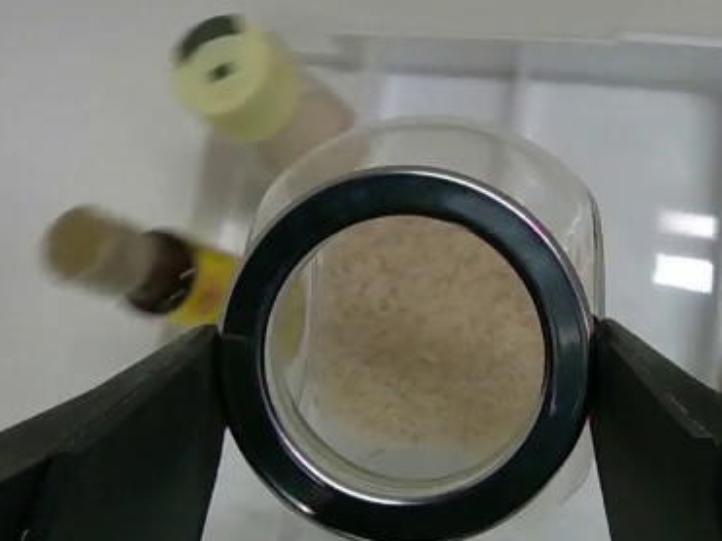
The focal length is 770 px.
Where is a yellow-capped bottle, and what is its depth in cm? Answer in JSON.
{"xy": [234, 76], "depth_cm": 31.7}
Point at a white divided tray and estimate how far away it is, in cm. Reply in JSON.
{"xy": [658, 121], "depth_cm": 38.1}
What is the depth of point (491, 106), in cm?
40.3
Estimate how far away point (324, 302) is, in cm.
15.6
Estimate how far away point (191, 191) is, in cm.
43.2
